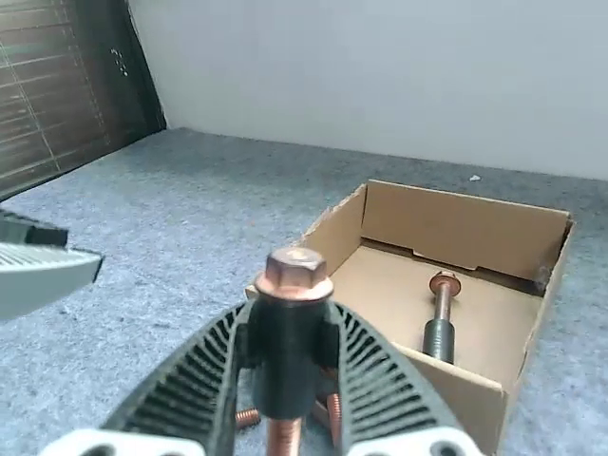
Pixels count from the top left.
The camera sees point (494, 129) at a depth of 0.44m.
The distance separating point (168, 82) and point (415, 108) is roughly 0.43m.
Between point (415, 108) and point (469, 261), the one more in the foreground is point (469, 261).
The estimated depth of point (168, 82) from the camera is 0.70m.
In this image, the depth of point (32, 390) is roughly 0.29m.
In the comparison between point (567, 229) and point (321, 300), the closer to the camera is point (321, 300).
